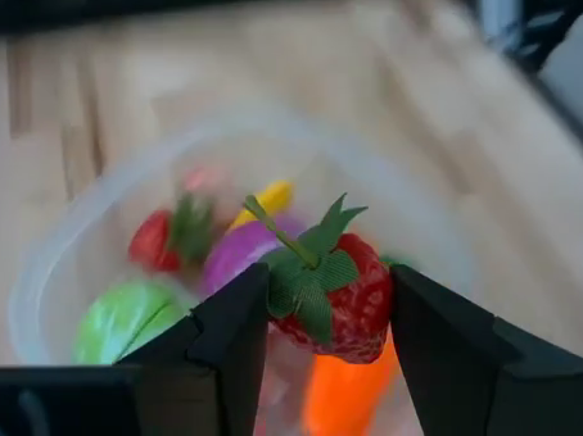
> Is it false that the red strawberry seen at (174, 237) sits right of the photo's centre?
Yes.
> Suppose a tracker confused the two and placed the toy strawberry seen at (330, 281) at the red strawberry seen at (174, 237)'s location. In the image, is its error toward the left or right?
Left.
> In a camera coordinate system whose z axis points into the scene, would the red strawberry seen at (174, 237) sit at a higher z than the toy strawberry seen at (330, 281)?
Yes.
